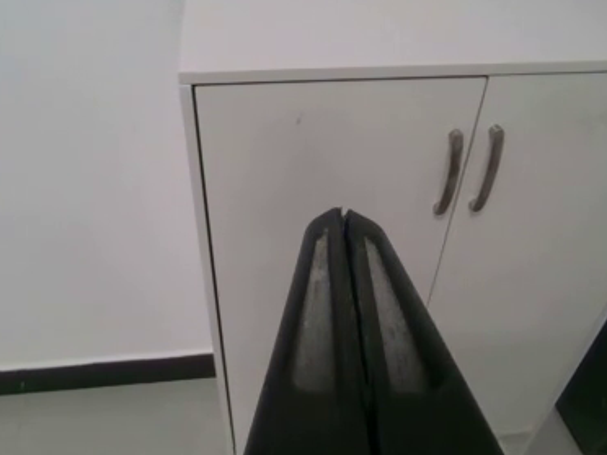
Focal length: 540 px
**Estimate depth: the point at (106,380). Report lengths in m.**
1.021m.

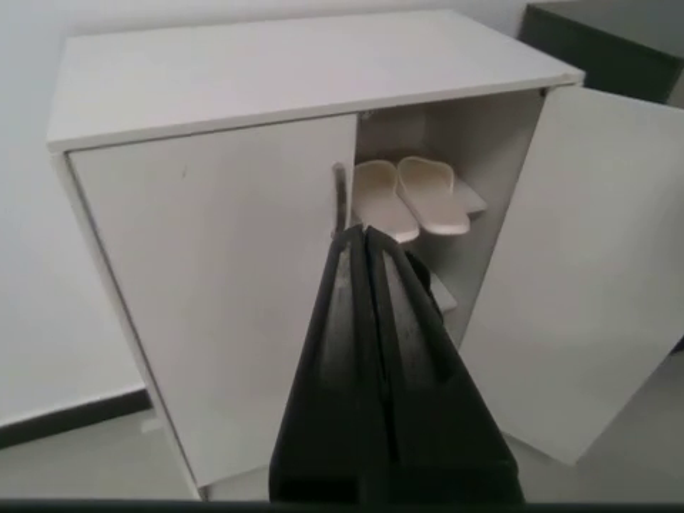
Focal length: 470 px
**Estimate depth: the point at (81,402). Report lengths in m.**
0.904m.

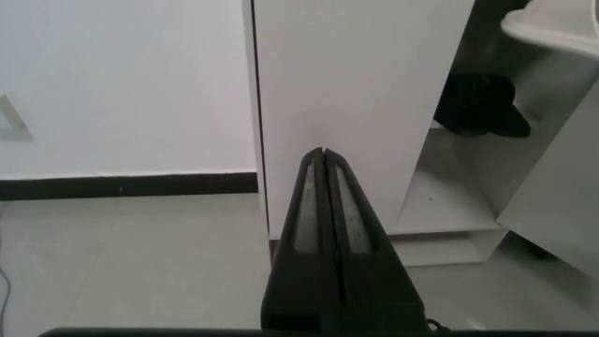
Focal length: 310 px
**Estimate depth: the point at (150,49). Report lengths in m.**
0.583m.

